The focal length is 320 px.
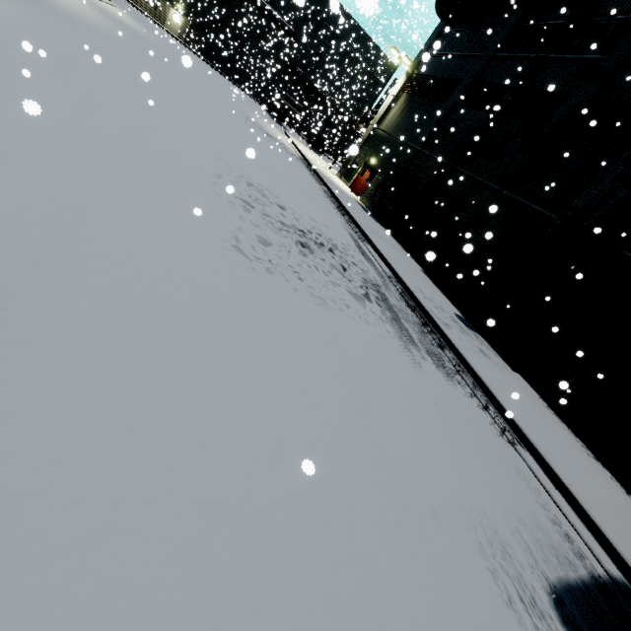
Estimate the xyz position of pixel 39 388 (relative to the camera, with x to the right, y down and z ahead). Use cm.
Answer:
(-184, 49, 210)

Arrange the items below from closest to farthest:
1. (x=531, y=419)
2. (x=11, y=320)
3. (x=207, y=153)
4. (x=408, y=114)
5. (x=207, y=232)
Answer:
(x=11, y=320) < (x=207, y=232) < (x=531, y=419) < (x=207, y=153) < (x=408, y=114)

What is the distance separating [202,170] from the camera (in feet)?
24.8

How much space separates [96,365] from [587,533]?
25.3 ft

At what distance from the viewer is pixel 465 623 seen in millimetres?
2740

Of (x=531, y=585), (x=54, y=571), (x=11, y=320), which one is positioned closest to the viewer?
(x=54, y=571)

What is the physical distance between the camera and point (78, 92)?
6434 mm

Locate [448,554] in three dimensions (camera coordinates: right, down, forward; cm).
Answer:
(134, 242, 320)

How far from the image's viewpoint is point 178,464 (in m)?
2.27

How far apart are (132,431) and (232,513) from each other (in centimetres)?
92

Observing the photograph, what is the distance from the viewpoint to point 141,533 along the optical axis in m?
1.86

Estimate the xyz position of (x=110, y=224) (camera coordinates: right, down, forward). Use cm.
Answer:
(-249, -111, 385)

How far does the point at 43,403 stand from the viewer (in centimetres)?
206

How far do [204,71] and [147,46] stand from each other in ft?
43.5

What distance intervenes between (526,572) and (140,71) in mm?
17075

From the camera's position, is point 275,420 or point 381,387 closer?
point 275,420

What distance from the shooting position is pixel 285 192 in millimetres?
11367

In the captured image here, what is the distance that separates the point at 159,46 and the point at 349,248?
74.0ft

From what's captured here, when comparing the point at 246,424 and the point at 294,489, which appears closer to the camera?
the point at 294,489

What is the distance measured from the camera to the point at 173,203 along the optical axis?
5.29 meters

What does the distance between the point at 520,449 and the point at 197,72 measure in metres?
31.1

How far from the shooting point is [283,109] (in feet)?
126
